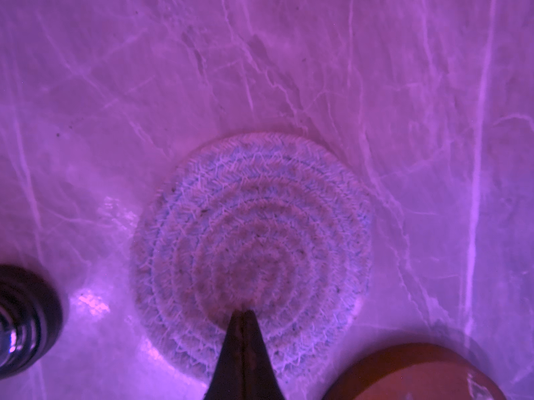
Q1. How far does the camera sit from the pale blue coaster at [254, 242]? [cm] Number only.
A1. 9.4

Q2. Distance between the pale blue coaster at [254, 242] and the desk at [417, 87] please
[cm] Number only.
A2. 9.8

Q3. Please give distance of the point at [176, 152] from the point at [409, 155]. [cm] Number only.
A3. 10.5

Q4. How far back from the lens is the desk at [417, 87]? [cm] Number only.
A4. 10.8

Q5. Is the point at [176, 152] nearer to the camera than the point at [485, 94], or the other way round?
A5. point at [176, 152]

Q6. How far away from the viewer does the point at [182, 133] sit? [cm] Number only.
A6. 8.7

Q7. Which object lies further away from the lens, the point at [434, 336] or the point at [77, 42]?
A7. point at [434, 336]

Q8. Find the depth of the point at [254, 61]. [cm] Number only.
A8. 9.0

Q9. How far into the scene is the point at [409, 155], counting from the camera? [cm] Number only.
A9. 11.1

